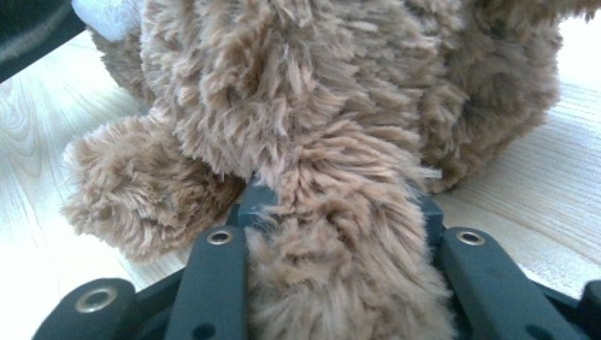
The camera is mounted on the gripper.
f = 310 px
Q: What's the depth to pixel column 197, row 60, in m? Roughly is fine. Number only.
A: 0.08
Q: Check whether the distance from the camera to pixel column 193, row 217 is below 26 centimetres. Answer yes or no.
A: Yes.
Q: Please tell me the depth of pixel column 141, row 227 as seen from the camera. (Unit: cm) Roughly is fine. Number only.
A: 10
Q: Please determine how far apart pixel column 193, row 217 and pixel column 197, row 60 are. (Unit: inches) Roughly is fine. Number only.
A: 2
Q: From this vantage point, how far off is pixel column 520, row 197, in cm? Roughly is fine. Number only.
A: 11
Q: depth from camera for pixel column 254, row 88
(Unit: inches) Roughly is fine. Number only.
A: 3
